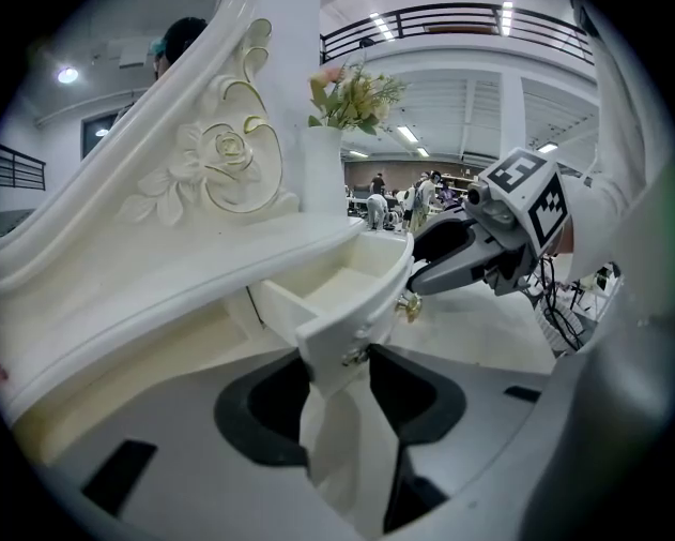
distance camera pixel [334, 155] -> 24.6 centimeters or so.
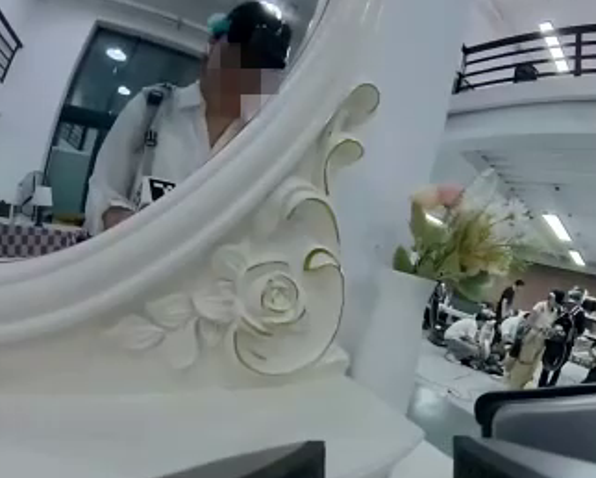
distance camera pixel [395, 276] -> 31.0 centimeters or so.
